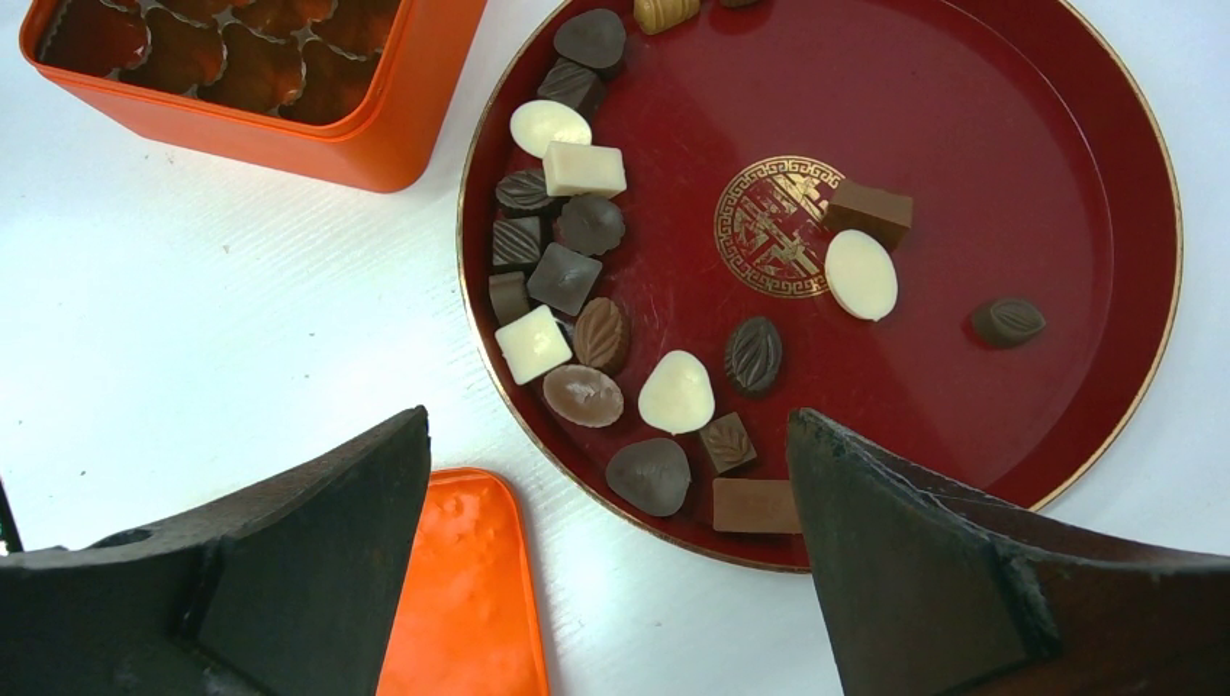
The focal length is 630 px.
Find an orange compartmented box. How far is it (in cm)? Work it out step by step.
Pixel: (270, 83)
Endpoints: (77, 95), (450, 95)
Apparent size = 450 - 77 = 373 px
Real size ≈ 17.5 cm
Distance = focal length * real size / apparent size = 630 * 17.5 / 373 = 29.6 cm
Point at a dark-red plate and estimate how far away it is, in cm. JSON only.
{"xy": [962, 102], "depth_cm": 29.4}
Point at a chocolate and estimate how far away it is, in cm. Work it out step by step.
Pixel: (647, 470)
Endpoints: (620, 451), (685, 494)
Apparent size = sqrt((685 - 620)^2 + (494 - 451)^2) = 78 px
Real size ≈ 3.2 cm
Distance = focal length * real size / apparent size = 630 * 3.2 / 78 = 25.8 cm
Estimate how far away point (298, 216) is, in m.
0.322
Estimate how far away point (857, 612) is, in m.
0.106
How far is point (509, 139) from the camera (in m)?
0.300
